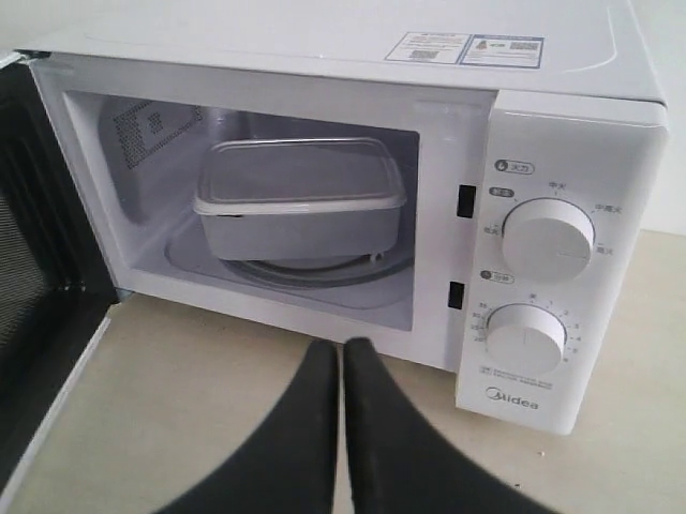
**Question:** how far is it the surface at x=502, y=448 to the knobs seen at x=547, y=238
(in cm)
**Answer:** 20.0 centimetres

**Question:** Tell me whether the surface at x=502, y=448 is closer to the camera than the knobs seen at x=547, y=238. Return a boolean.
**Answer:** false

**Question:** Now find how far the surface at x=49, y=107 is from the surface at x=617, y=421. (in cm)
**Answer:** 50.8 centimetres

